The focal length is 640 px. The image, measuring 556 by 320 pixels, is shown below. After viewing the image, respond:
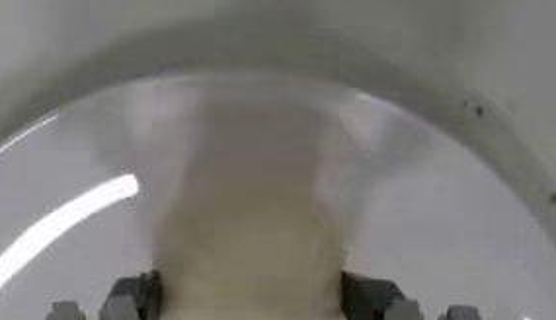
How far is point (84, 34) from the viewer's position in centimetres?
26.4

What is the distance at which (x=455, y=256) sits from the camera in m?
0.287

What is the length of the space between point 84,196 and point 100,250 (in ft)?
0.081

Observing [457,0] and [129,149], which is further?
[457,0]

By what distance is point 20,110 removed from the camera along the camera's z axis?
10.33 inches

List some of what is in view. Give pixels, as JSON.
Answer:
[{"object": "pale dough", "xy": [250, 244]}]

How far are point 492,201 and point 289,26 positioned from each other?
113 mm

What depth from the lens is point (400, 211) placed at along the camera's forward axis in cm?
28.0

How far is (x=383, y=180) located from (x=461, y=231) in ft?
0.137

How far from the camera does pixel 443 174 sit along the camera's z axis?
274mm

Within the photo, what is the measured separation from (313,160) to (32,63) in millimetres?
125

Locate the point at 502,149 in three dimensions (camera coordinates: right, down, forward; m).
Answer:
(0.100, -0.005, 0.296)

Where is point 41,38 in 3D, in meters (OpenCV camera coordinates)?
(-0.100, -0.052, 0.261)

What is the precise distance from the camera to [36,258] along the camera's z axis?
0.844 feet

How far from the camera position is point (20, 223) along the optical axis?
250mm

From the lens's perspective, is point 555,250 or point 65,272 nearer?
point 65,272

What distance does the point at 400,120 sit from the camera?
264mm

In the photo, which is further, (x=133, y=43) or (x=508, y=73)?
(x=508, y=73)
